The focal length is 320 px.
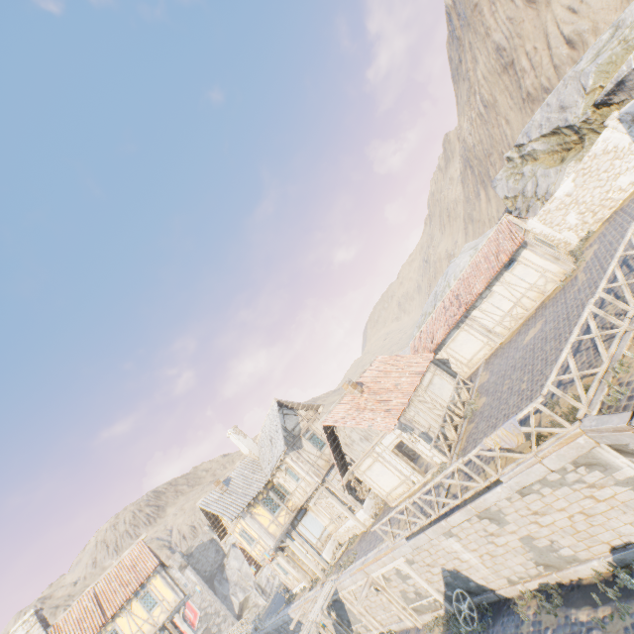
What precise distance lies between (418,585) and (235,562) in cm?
5437

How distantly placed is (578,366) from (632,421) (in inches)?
164

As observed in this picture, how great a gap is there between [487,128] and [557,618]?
64.7m

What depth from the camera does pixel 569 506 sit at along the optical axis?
351 inches

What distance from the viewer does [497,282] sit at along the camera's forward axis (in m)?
19.3

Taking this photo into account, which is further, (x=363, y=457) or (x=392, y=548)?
(x=363, y=457)

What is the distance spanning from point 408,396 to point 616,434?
10.3 meters

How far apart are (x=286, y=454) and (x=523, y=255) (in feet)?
63.1

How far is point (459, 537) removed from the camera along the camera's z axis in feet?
38.2

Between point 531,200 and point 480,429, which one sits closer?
point 480,429

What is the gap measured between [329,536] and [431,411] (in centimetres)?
1372

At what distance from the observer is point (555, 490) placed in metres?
8.95

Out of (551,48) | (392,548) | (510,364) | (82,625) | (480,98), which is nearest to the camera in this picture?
(392,548)

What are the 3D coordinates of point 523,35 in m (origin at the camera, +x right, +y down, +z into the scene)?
(26.96, -36.78, 41.38)

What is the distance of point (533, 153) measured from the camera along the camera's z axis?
23391 millimetres

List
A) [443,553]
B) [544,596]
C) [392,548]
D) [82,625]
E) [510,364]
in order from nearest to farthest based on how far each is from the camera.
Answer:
[544,596]
[443,553]
[392,548]
[510,364]
[82,625]

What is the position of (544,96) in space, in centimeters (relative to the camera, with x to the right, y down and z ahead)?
(2714, -2631, 3784)

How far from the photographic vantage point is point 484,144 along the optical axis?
56.1m

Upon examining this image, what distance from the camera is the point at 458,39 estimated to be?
67.1m

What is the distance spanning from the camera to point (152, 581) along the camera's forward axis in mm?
23875

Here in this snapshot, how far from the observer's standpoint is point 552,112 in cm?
2133

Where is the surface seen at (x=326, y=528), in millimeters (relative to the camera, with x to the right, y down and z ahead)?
(700, 15721, 23562)

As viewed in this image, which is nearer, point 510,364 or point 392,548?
point 392,548
